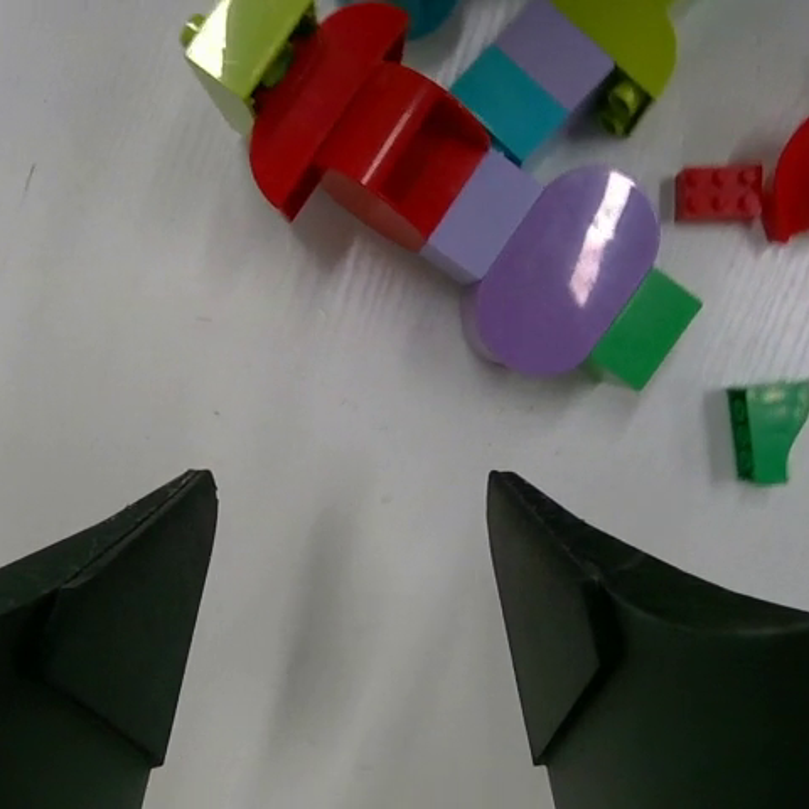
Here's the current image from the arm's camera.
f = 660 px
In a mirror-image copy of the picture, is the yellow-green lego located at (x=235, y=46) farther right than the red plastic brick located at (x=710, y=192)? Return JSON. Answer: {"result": "yes"}
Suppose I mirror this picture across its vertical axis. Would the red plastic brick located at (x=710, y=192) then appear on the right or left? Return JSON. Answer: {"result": "left"}
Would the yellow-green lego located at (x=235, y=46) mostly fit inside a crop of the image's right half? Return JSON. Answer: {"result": "no"}
